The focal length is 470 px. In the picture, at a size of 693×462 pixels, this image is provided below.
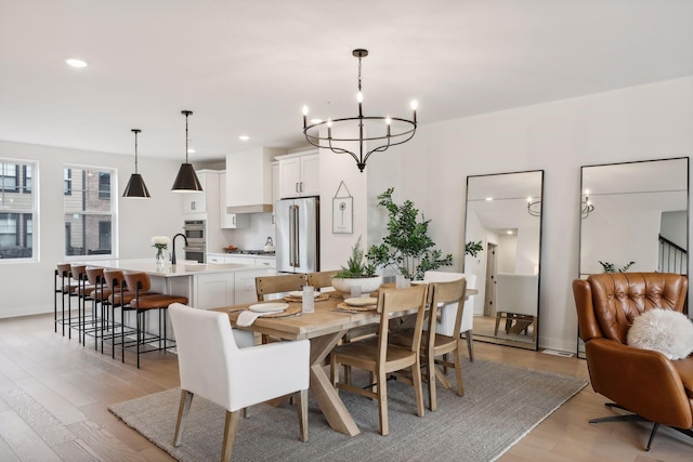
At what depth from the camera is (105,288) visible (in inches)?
199

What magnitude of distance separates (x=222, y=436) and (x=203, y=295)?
2157 millimetres

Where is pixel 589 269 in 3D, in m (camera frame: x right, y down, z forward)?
(2.29, 0.37, 4.43)

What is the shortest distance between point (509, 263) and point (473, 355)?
3.58ft

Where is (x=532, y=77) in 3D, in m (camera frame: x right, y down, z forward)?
(1.55, -1.28, 3.93)

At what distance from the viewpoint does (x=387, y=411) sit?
2.85 meters

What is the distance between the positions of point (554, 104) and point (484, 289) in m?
2.04

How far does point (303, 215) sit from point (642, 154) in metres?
3.80

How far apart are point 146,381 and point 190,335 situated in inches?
69.6

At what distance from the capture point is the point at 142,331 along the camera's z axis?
5086 mm

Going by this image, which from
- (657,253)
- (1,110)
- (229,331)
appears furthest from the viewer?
(1,110)

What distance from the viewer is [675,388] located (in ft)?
8.19

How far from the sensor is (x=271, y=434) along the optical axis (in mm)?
2771

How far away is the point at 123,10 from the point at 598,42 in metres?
3.03

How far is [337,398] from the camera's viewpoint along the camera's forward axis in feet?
9.39

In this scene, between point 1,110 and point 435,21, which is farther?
point 1,110

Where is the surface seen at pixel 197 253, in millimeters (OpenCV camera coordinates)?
(-2602, 397, 8211)

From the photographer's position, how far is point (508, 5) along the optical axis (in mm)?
2662

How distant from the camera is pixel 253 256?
23.3 ft

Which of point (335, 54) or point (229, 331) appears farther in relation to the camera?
point (335, 54)

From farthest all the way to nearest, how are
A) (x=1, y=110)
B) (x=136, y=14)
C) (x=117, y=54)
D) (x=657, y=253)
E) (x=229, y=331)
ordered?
(x=1, y=110) > (x=657, y=253) > (x=117, y=54) > (x=136, y=14) > (x=229, y=331)

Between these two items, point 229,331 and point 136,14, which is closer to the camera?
point 229,331

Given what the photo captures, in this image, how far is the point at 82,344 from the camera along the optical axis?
505cm
